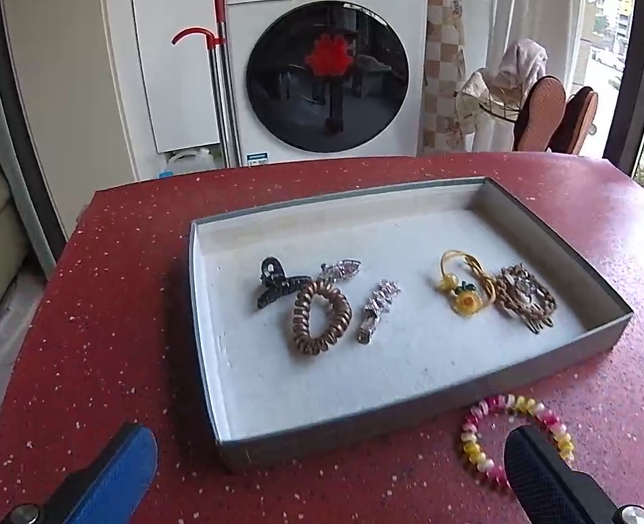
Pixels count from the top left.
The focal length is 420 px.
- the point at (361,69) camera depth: 117.1 cm
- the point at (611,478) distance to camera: 17.9 cm
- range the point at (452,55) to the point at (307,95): 51.6 cm
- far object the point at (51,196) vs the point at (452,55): the point at (452,55)
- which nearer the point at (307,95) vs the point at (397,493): the point at (397,493)
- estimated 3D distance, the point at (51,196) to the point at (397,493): 110.6 cm
